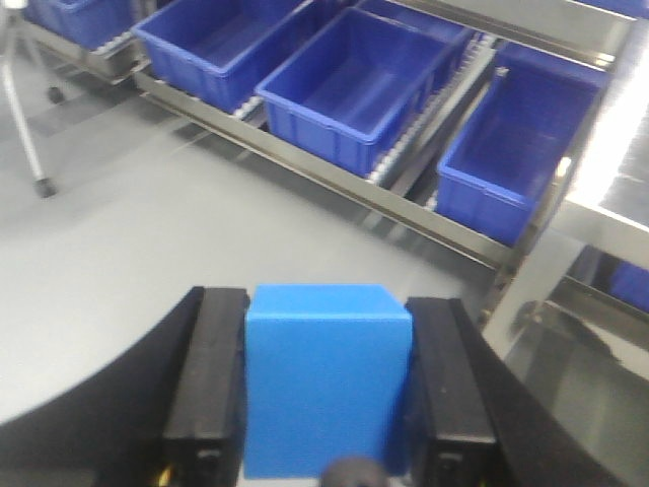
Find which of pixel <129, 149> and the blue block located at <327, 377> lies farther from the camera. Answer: pixel <129, 149>
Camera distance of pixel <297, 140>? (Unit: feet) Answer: 4.1
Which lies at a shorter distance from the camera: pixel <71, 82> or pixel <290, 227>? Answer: pixel <290, 227>
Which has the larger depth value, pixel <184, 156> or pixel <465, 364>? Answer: pixel <184, 156>
